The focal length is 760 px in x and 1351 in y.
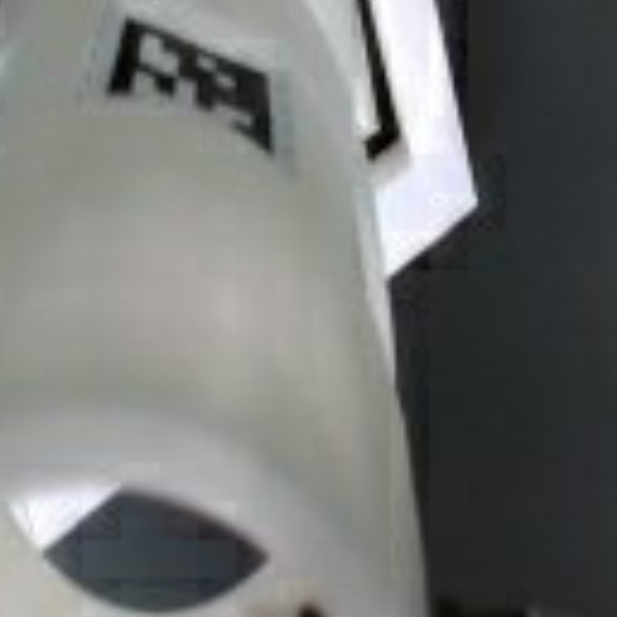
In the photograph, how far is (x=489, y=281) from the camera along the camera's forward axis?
0.33 m

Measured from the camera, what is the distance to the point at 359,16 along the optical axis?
29.8 centimetres

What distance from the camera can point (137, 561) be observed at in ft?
1.13

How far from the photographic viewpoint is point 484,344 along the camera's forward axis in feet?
1.11

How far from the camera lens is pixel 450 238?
12.96 inches

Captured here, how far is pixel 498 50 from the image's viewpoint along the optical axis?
317 millimetres

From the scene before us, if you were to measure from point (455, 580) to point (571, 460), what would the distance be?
63 mm

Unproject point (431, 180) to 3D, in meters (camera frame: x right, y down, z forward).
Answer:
(0.048, -0.028, 0.295)

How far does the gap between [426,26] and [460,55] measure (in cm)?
3.8

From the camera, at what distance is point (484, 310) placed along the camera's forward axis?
33.6 cm

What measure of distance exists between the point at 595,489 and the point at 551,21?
4.98 inches

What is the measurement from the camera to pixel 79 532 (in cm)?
34.0

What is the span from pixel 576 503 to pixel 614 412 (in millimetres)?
30

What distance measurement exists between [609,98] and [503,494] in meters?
0.11

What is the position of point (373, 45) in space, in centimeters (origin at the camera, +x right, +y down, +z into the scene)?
(2.6, -5.9, 30.0)

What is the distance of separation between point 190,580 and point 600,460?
7.54 inches

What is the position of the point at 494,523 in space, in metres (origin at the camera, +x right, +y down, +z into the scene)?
(0.087, 0.056, 0.353)

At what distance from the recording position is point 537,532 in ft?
1.17
